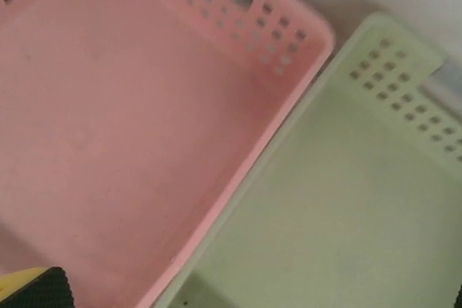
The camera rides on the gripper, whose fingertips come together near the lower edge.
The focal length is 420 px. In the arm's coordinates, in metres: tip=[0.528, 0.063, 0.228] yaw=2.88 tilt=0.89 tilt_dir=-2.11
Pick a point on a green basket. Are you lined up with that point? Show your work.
Green basket: at (349, 229)
Spot straight below the gripper: (170, 303)
Gap right in the image: about 0.134 m
Gap up in the image: about 0.058 m
Image right, in the arm's axes = (cos(yaw), sin(yaw)) = (cos(2.88), sin(2.88)) = (-0.966, 0.259)
Image up, in the arm's axes = (-sin(yaw), cos(yaw)) = (-0.259, -0.966)
Move = gap right * image right + gap up * image up = 0.134 * (-0.966, 0.259) + 0.058 * (-0.259, -0.966) = (-0.144, -0.021) m
Target = tip + move = (0.528, 0.063) + (-0.144, -0.021) = (0.384, 0.042) m
Distance to move = sqrt((-0.144)^2 + (-0.021)^2) = 0.146 m
Lined up (within 0.02 m)? 0.146 >= 0.02, so no
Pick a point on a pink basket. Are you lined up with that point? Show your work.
Pink basket: at (81, 122)
Spot straight below the gripper: (170, 303)
Gap right in the image: about -0.073 m
Gap up in the image: about 0.122 m
Image right, in the arm's axes = (cos(yaw), sin(yaw)) = (cos(2.88), sin(2.88)) = (-0.966, 0.259)
Image up, in the arm's axes = (-sin(yaw), cos(yaw)) = (-0.259, -0.966)
Move = gap right * image right + gap up * image up = -0.073 * (-0.966, 0.259) + 0.122 * (-0.259, -0.966) = (0.039, -0.137) m
Target = tip + move = (0.528, 0.063) + (0.039, -0.137) = (0.567, -0.074) m
Distance to move = sqrt(0.039^2 + (-0.137)^2) = 0.142 m
Lined up (within 0.02 m)? 0.142 >= 0.02, so no
